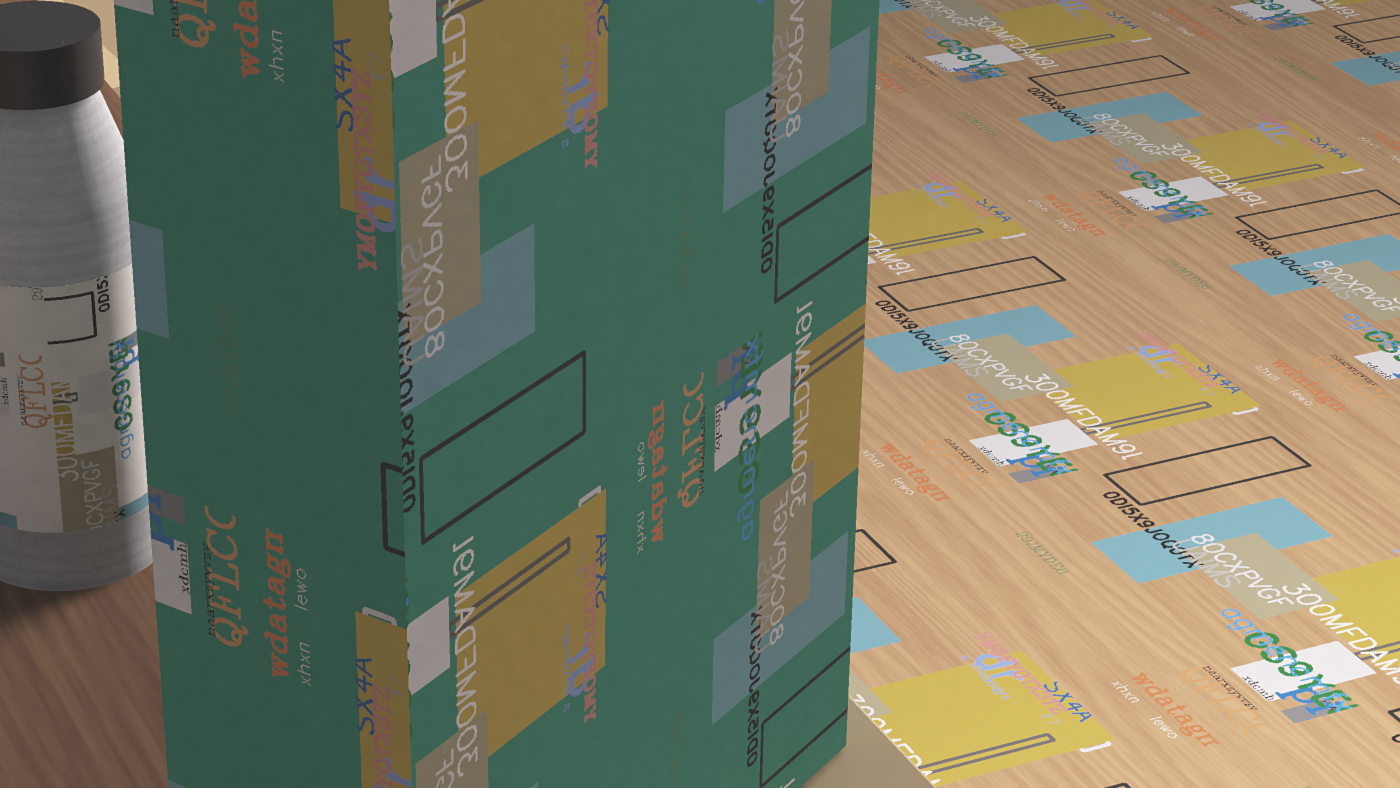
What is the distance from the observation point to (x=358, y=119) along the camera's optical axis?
48.4cm

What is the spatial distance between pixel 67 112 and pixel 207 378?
181 mm

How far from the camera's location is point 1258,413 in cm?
257.3

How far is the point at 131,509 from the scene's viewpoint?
2.383 feet

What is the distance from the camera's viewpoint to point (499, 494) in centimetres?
53.3

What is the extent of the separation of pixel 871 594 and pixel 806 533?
1.689 m

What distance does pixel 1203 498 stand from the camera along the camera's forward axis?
244.9 centimetres

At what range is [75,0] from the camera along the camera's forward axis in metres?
1.056

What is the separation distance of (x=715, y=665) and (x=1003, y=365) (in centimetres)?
204.0

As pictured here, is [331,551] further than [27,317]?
No

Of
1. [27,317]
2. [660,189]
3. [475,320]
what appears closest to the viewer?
[475,320]

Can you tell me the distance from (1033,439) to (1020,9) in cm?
94.3

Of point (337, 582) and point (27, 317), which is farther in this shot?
point (27, 317)

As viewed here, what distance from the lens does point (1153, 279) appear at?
2789 millimetres

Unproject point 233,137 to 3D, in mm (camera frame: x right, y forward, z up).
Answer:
(-71, 499, 39)

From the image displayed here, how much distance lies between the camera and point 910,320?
271.0 cm

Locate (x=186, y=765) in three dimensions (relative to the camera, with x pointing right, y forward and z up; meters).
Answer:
(-0.089, 0.564, -0.064)

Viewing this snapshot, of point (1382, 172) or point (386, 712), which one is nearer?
point (386, 712)

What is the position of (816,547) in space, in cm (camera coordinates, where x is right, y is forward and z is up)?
(2.3, 63.9, -3.0)

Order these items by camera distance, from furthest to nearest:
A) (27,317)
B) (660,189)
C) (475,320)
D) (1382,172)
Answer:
1. (1382,172)
2. (27,317)
3. (660,189)
4. (475,320)

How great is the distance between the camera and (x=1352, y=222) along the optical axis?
290.2 cm

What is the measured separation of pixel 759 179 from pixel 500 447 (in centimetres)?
8.1

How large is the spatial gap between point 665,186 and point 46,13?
0.200m
